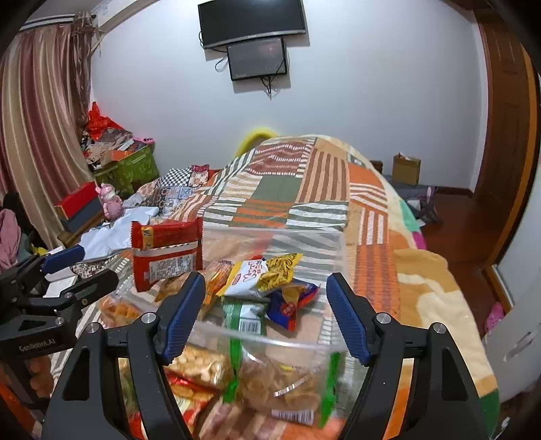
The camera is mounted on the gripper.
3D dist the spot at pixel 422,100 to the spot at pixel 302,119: 101.3 cm
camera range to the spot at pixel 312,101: 126.7 cm
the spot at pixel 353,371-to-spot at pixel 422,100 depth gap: 87.8 cm
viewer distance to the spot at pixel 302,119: 136.0 cm
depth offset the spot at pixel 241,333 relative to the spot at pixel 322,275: -13.3 cm
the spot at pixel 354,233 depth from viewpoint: 38.0 cm
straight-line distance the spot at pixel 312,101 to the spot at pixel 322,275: 138.1 cm
